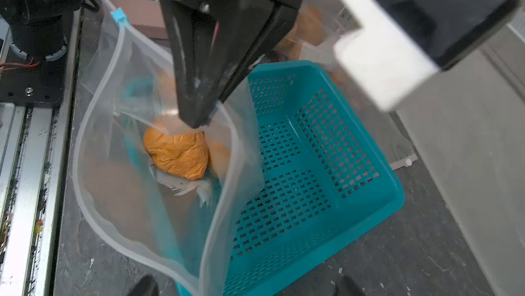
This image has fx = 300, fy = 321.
Straight-line distance, gripper fingertips to the teal basket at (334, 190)? 17.3 in
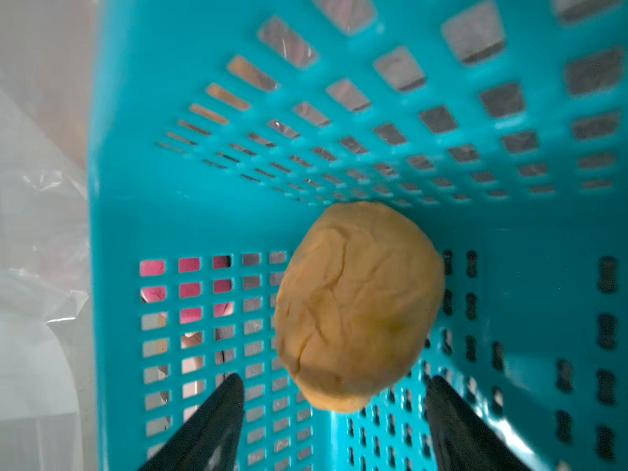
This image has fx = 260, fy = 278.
Straight-line distance, gripper fingertips to the teal basket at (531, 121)? 3.6 in
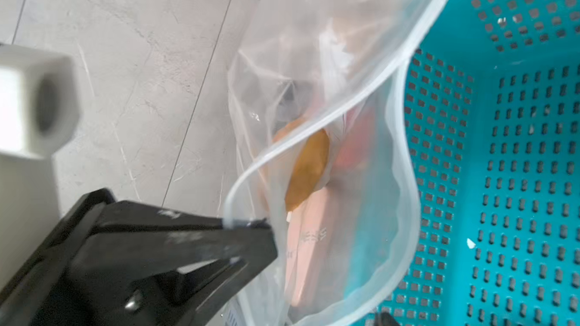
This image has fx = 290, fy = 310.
Straight-line distance, gripper fingertips to the teal basket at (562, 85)? 11.1 in
